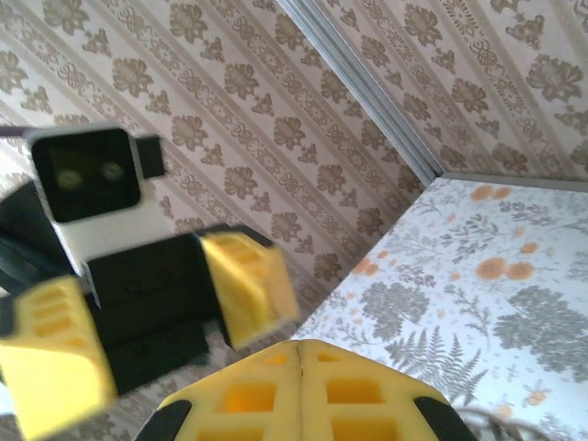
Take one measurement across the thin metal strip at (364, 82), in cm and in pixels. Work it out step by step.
True span ≈ 5.0 cm
Endpoints: (352, 93), (372, 77)
Span in pixels = sqrt((372 - 352)^2 + (93 - 77)^2) = 26 px
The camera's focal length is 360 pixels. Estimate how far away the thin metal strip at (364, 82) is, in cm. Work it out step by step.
Depth = focal length * true span / span in pixels = 360 * 5.0 / 26 = 69.2 cm
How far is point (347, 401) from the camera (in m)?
0.072
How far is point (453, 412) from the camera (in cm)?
5.9
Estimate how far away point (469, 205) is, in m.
0.634
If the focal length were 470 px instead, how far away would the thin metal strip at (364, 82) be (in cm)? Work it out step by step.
Depth = focal length * true span / span in pixels = 470 * 5.0 / 26 = 90.4 cm
